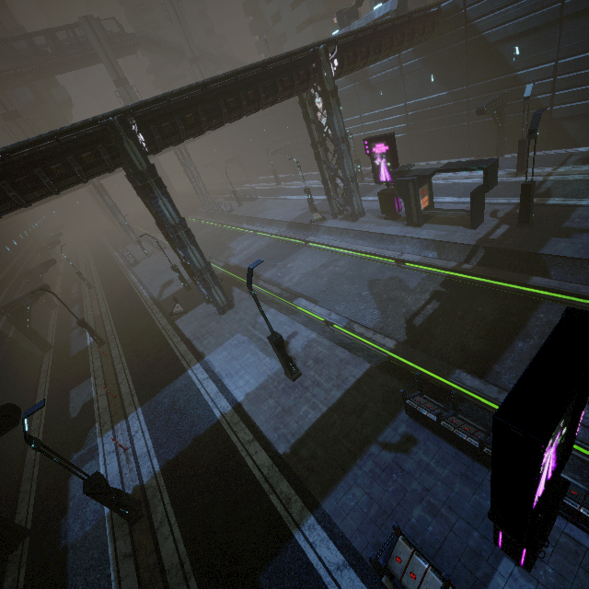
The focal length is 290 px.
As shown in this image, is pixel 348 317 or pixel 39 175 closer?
pixel 39 175

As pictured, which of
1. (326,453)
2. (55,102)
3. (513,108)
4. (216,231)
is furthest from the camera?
(55,102)

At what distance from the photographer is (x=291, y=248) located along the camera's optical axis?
27.8 m

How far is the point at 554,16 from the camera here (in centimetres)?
1928

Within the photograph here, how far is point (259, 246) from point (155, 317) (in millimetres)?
12884

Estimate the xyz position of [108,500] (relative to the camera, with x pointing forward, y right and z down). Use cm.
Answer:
(954, -604, 666)

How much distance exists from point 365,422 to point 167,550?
24.6 feet

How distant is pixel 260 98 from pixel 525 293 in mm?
17524

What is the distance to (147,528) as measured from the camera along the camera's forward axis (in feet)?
32.9

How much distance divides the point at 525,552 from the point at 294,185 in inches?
1717

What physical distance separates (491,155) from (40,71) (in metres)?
63.1

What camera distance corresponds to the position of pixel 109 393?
1711cm

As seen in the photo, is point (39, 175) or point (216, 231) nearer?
point (39, 175)

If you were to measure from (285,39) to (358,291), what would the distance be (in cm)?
5794

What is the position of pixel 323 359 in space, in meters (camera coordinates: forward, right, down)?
(13.58, 1.34, 2.99)

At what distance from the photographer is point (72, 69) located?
4897 cm

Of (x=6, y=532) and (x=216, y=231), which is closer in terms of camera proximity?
(x=6, y=532)

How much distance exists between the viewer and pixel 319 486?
928cm

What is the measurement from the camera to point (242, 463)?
10.8 m

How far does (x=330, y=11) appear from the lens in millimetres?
50500

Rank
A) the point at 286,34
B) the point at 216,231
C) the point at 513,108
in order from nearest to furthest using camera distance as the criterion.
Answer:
the point at 513,108 < the point at 216,231 < the point at 286,34

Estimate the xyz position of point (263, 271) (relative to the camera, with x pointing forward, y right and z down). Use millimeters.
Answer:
(25812, -2702, -1976)

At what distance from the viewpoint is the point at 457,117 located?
2680cm
